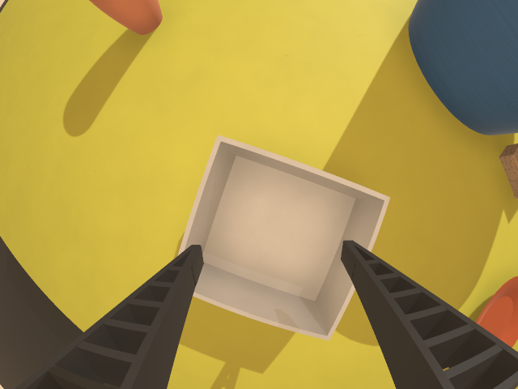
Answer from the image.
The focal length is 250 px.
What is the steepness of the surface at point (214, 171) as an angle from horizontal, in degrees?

89

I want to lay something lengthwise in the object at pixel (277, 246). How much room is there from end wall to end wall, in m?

0.120

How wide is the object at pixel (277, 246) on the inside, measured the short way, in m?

0.108

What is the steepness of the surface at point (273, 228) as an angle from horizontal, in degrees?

0

